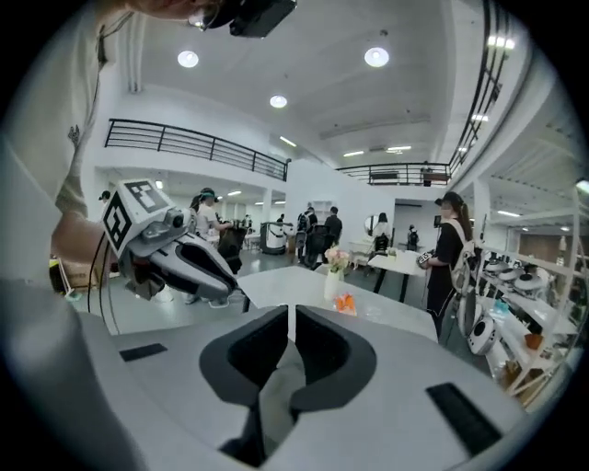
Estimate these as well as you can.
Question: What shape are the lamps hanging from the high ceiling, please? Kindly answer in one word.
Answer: Round

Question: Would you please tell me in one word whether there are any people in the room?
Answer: Yes

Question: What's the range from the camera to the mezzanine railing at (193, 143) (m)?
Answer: 2.78 metres

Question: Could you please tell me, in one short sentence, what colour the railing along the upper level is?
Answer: The railing is black.

